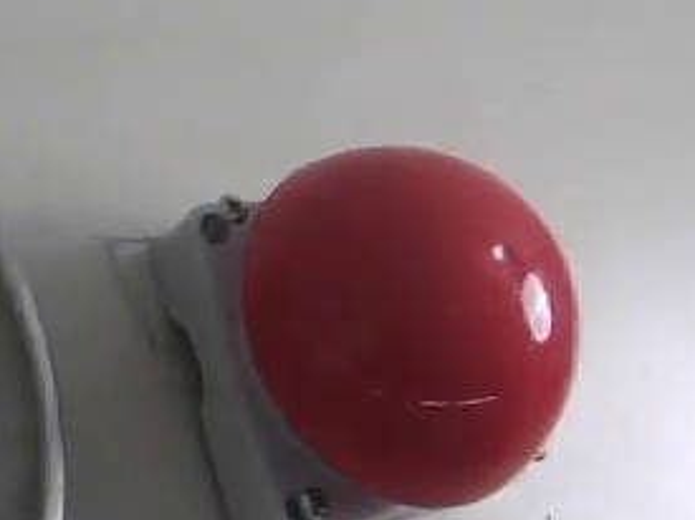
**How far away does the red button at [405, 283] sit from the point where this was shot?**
0.267 meters

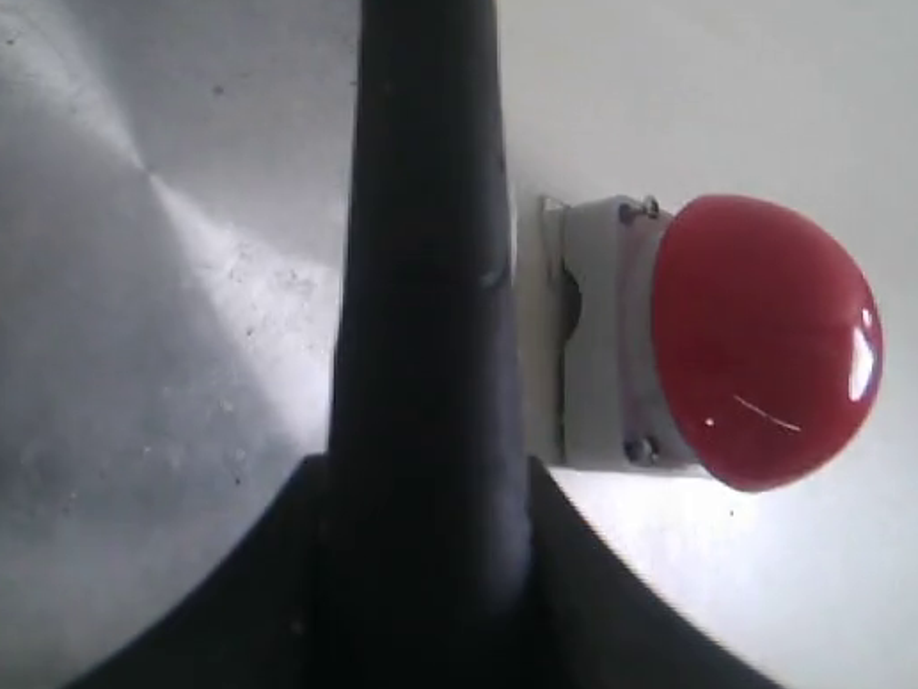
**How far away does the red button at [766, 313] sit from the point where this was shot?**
0.239 meters

